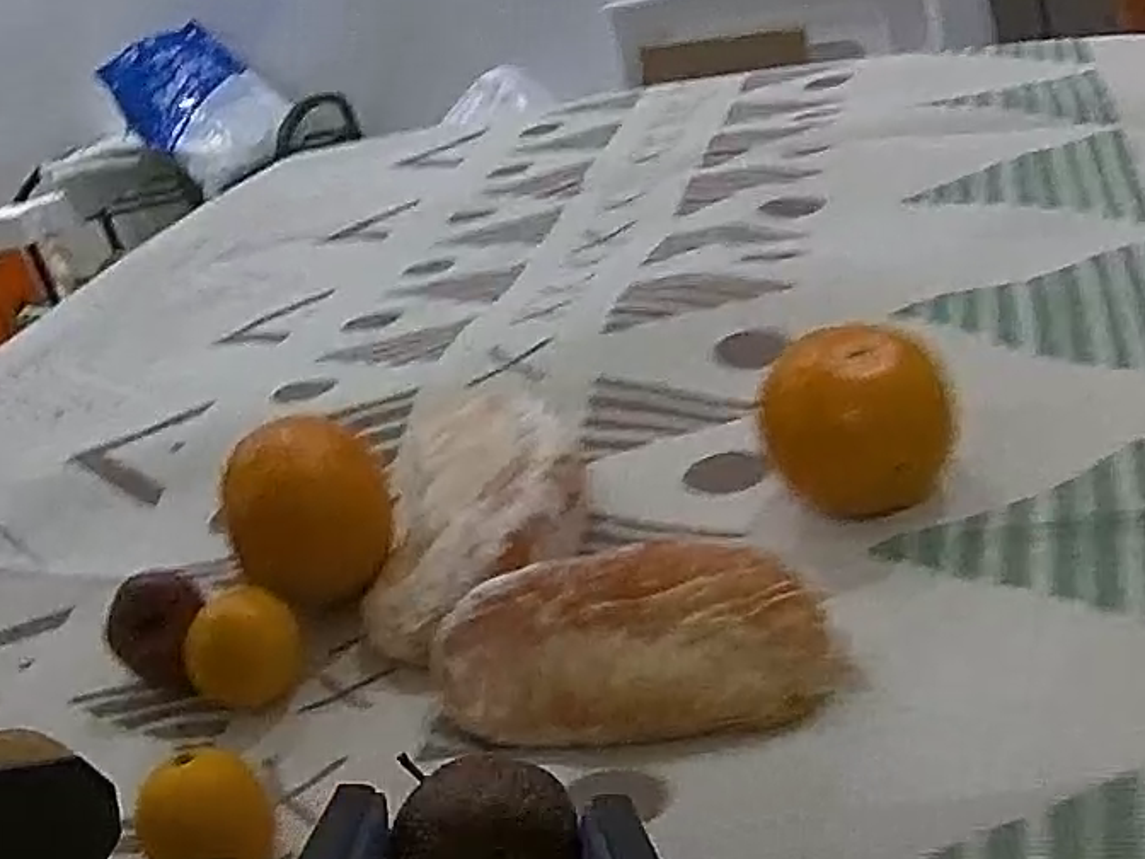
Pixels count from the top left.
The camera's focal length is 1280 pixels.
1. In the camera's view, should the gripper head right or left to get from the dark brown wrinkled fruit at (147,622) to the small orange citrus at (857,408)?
right
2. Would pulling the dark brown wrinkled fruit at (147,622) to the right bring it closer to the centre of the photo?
yes
